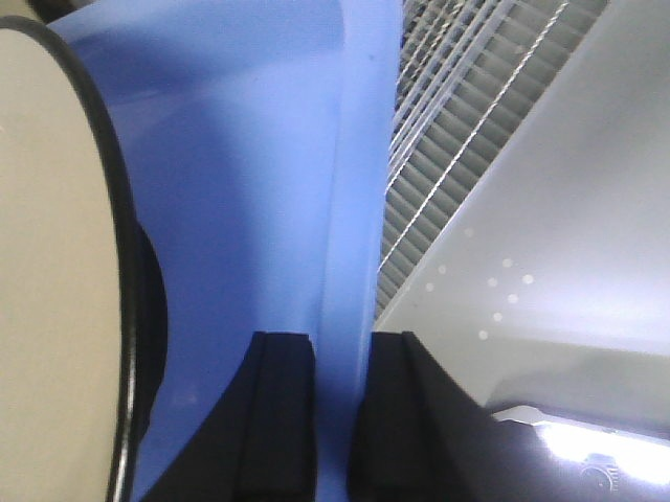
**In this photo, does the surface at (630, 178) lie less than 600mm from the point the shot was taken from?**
No

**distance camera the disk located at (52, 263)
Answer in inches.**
About 6.2in.

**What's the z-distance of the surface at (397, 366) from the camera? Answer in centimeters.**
Depth: 9.7cm.

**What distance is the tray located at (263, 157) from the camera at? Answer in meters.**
0.187m.

